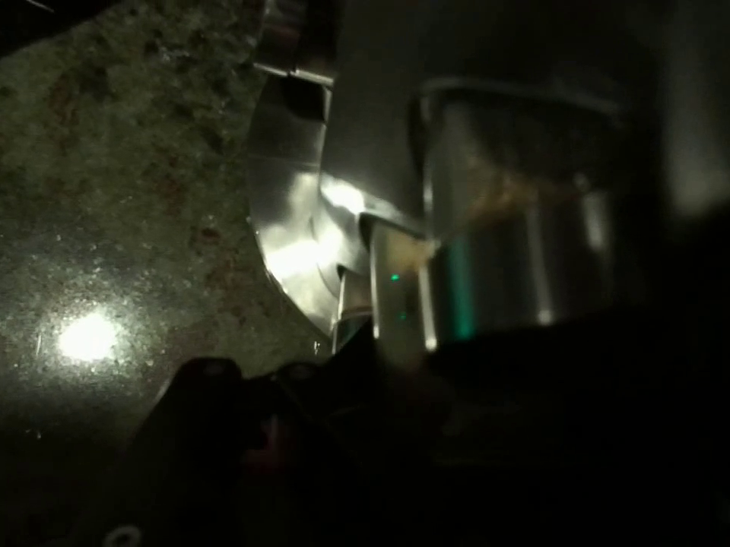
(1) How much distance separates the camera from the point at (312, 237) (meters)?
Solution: 0.237 meters, roughly.
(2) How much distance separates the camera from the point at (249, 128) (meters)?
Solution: 0.251 meters, roughly.
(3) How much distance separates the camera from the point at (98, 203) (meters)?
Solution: 0.249 meters, roughly.
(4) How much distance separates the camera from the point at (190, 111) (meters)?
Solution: 0.263 meters, roughly.
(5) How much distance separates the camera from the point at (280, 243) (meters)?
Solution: 0.241 meters, roughly.
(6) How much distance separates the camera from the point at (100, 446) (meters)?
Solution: 0.231 meters, roughly.
